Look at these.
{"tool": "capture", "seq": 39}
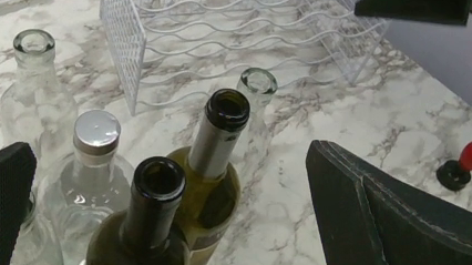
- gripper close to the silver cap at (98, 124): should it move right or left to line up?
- left
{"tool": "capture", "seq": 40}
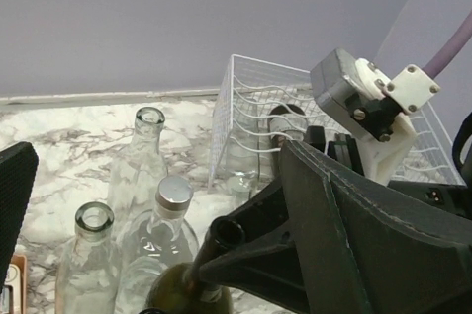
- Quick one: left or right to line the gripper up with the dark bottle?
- right
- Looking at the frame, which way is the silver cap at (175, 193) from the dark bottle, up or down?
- up
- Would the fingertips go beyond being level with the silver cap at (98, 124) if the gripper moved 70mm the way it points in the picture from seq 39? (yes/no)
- no
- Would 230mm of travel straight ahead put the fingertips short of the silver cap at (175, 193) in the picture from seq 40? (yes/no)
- no
